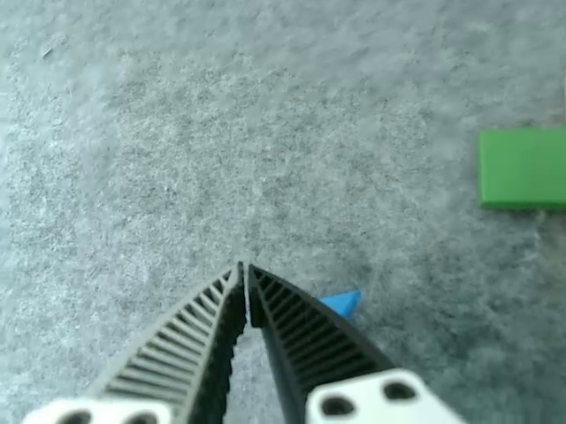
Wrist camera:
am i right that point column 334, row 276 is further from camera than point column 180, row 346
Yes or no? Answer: Yes
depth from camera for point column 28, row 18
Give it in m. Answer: Roughly 0.302 m.
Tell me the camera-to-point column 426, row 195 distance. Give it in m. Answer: Maybe 0.181 m.
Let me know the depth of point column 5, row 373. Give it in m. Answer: It's roughly 0.199 m from the lens.
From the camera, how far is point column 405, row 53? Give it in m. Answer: Maybe 0.210 m.
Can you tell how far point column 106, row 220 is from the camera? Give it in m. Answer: 0.219 m, roughly.
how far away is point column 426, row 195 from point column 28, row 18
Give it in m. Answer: Estimated: 0.318 m.
